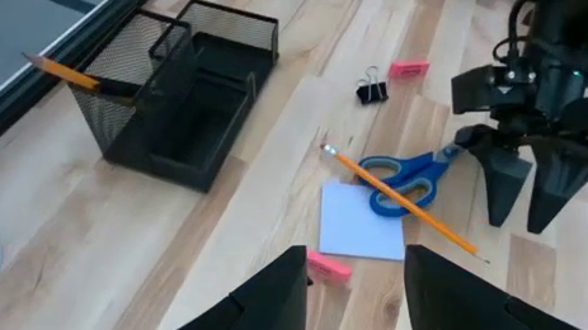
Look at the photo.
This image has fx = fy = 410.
How far is the wooden pencil located at (403, 199) displaced sideways from the gripper fingers (centimeters)?
That's 6.6 centimeters to the right.

Along the gripper's pointing direction, how far is the fingertip plane from the wooden pencil located at (403, 199) (centimeters)?
Approximately 27.0 centimeters.

